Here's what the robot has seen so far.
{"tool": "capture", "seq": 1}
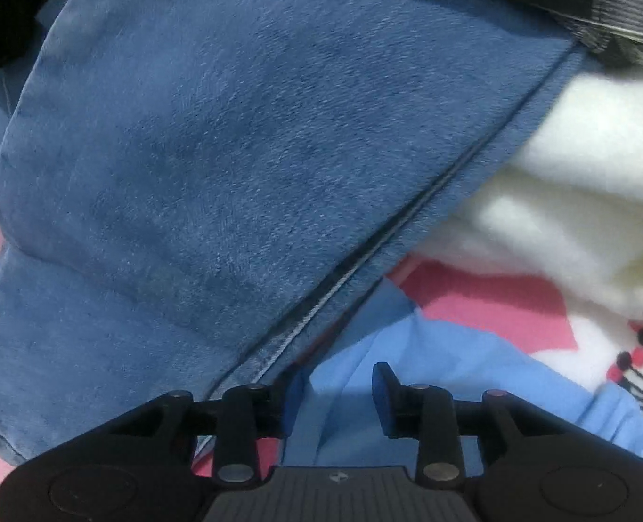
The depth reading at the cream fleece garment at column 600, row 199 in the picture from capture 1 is 9.0cm.
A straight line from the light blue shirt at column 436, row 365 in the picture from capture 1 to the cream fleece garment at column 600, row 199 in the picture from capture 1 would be 10.1cm long.
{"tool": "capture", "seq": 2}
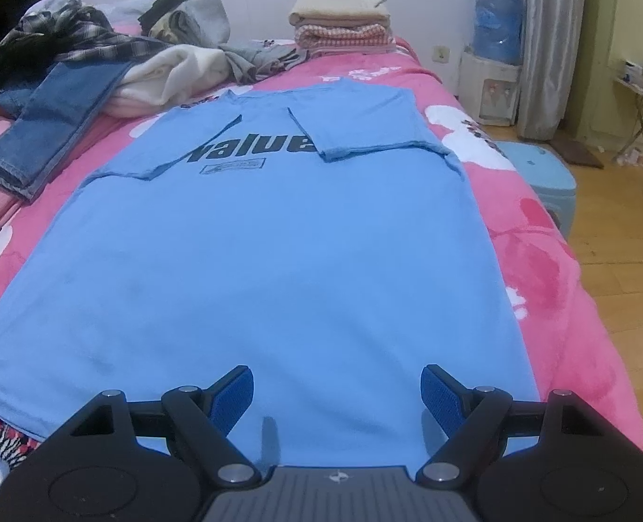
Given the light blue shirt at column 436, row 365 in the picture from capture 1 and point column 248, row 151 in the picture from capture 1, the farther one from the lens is the light blue shirt at column 436, row 365 in the picture from capture 1.
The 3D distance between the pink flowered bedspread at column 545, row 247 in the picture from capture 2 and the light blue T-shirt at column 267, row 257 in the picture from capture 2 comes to 22.1cm.
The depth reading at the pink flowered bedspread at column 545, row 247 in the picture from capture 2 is 24.0cm.
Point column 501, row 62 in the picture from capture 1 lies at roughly 7.7cm from the camera.
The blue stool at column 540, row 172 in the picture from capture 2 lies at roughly 73.4cm from the camera.
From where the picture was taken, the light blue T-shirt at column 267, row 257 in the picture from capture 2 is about 25.6cm away.
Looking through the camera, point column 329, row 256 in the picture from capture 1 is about 10.6cm away.
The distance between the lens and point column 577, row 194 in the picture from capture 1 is 9.3cm.
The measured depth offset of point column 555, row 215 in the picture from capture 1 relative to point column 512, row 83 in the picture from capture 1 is 2.3cm.
